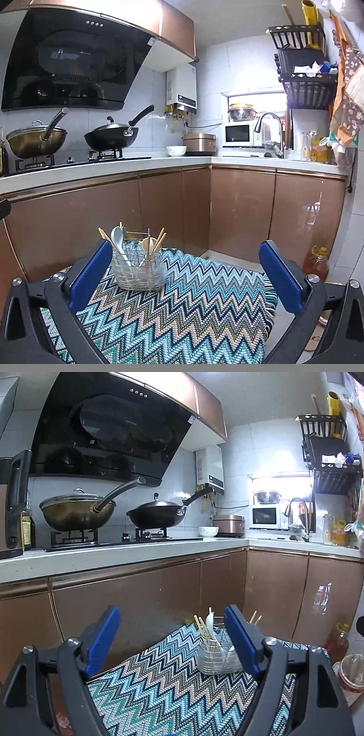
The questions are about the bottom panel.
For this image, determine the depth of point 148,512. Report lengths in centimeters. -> 79.0 centimeters
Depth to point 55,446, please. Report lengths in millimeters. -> 544 millimeters
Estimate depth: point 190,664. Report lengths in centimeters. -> 43.6 centimeters
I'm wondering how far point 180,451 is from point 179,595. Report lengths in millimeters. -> 1340 millimeters
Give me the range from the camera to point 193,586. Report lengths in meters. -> 0.696 meters
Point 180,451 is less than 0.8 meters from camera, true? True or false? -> False
